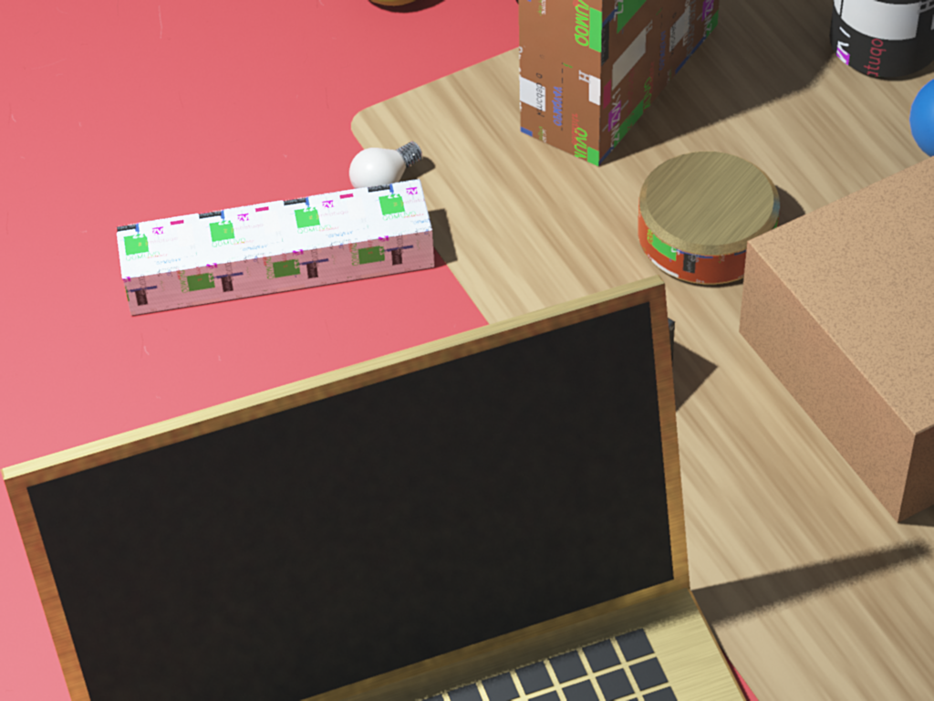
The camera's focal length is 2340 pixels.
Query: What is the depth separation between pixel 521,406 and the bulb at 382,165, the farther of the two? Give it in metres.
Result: approximately 0.3 m
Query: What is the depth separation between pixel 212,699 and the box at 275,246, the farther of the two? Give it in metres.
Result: approximately 0.2 m
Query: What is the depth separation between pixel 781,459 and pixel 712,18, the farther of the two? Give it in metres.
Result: approximately 0.2 m
